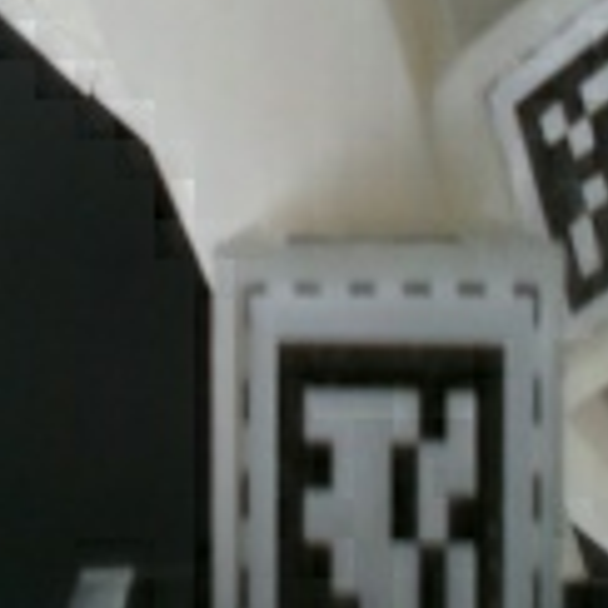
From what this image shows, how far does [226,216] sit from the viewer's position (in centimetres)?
9.9

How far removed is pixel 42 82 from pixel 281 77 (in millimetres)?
133

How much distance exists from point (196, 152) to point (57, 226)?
136 mm

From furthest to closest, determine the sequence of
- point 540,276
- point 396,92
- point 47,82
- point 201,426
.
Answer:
1. point 201,426
2. point 47,82
3. point 396,92
4. point 540,276

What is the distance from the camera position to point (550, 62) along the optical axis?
0.302ft

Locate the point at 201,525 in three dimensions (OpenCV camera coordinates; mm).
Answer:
(-32, 39, 252)

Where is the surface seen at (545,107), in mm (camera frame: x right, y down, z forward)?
(29, -13, 94)

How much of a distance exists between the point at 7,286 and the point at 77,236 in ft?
0.077

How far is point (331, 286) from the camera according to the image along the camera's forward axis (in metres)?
0.071

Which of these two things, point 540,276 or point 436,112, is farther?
point 436,112

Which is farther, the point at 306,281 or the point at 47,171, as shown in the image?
the point at 47,171

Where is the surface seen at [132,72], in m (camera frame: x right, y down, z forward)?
(-0.021, -0.016, 0.094)

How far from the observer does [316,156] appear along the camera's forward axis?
0.096 m

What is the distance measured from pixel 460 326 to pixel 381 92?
28 mm

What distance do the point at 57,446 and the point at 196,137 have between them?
0.543ft

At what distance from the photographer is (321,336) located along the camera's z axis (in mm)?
71

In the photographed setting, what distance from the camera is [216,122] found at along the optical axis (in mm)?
95

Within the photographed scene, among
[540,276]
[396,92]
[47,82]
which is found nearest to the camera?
[540,276]

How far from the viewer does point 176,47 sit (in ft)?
0.303

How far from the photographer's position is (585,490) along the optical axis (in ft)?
0.392

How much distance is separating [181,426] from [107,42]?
154 mm

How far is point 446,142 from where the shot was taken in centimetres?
9.5

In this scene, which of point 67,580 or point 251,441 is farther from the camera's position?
point 67,580
